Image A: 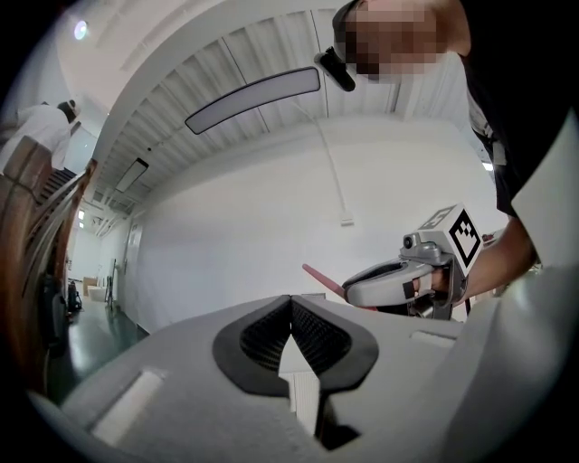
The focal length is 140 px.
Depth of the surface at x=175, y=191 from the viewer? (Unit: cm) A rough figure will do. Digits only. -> 179
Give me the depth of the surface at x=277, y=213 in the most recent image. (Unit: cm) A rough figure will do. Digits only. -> 113
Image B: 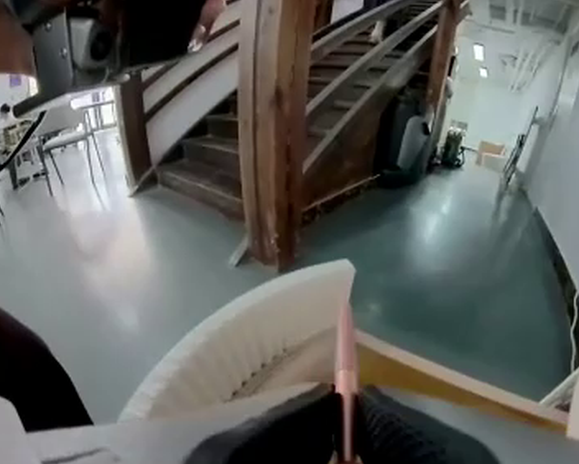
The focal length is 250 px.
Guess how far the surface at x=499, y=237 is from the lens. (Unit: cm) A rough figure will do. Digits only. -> 133
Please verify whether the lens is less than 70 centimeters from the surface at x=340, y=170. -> No.
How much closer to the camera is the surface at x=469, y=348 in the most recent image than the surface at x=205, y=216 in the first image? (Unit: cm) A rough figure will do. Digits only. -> 70
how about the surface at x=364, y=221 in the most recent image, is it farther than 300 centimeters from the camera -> No.
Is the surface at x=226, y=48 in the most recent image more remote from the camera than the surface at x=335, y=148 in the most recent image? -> Yes.
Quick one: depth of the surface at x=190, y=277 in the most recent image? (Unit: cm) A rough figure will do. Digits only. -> 106
